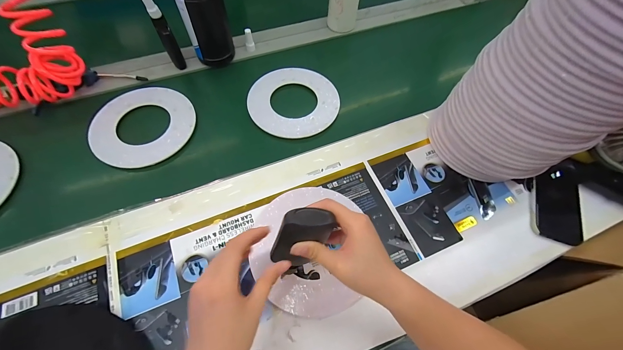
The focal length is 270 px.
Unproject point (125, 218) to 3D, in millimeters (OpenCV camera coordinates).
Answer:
(-304, 71, 437)

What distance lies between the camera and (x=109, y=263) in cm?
40.8

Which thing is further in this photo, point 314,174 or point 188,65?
point 188,65

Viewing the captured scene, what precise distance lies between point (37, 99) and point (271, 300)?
0.581 metres

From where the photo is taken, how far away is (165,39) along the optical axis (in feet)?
1.810

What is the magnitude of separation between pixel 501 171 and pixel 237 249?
0.464 metres

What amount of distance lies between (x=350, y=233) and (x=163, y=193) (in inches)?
14.80

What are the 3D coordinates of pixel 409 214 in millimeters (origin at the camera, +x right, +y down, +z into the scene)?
(171, 70, 465)

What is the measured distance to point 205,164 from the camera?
0.500 meters

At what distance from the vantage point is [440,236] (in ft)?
1.467

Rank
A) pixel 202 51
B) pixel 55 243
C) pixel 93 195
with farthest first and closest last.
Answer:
1. pixel 202 51
2. pixel 93 195
3. pixel 55 243

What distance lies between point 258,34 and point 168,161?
38.1cm

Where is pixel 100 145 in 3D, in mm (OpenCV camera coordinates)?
(-393, -54, 495)

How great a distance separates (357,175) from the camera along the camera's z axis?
0.498 meters

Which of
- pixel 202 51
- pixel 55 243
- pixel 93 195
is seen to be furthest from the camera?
pixel 202 51

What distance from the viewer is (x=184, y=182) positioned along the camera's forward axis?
0.489 meters

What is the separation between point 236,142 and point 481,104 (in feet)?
1.453

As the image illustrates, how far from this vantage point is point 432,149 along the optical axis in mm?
526

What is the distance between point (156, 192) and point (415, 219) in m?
0.466

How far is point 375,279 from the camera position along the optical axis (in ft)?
0.871

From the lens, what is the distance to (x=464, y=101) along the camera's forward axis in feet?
1.539

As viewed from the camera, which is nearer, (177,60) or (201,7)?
(201,7)
